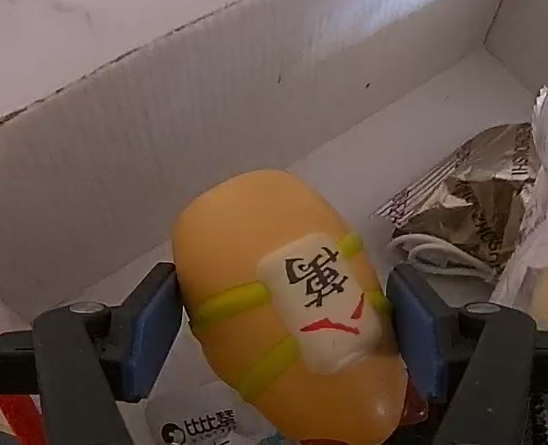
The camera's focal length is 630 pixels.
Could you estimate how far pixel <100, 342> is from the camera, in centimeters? 10.9
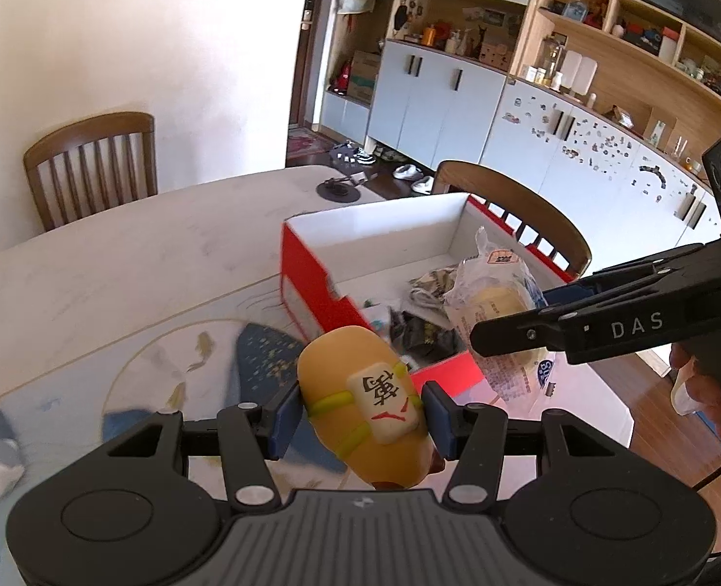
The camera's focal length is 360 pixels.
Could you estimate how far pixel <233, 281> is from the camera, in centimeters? 44.4
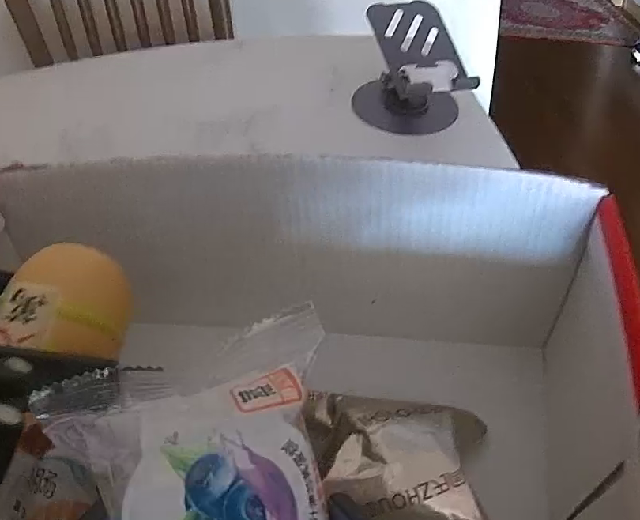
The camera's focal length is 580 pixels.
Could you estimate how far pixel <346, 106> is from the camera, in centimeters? 45.9
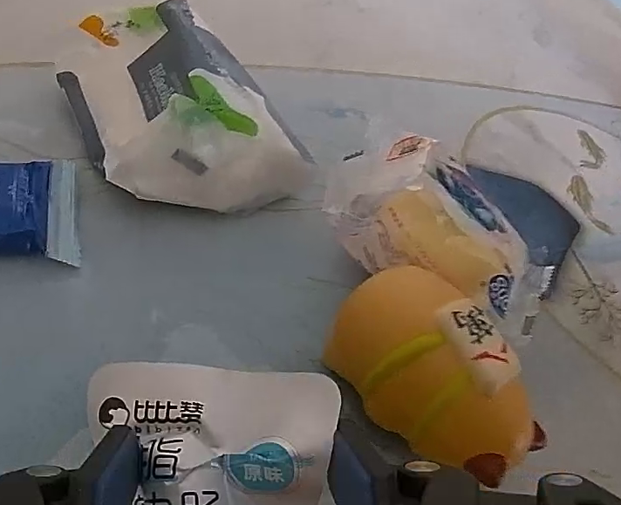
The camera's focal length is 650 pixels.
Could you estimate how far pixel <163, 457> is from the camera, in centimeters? 14.0
